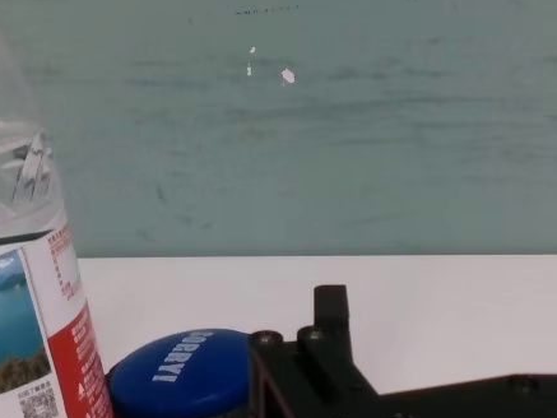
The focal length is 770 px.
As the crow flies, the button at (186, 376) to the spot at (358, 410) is 217 millimetres.
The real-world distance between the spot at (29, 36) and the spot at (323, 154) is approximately 220 millimetres.
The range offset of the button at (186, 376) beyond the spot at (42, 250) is 77 millimetres.
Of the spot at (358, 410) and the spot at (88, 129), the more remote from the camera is the spot at (88, 129).
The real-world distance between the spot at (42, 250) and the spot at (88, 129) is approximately 327 millimetres.
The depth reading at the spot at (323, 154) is 505 millimetres.
